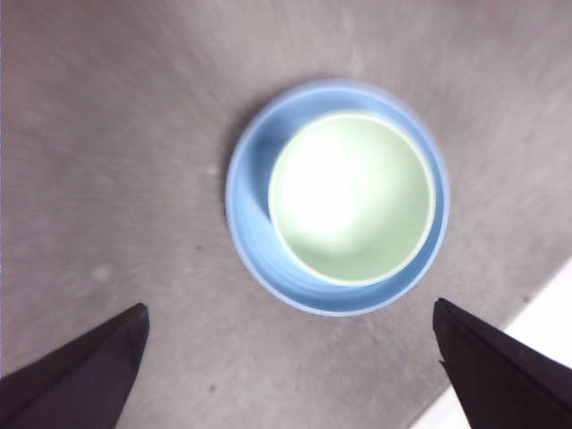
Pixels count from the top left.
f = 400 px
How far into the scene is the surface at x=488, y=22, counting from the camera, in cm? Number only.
41.2

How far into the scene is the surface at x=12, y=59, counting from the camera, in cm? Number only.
33.2

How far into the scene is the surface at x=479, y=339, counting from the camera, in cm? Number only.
9.5

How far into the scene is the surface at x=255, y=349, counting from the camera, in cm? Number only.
36.4

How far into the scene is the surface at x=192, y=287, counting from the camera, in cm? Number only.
35.5

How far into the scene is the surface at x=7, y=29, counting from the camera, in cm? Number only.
33.1

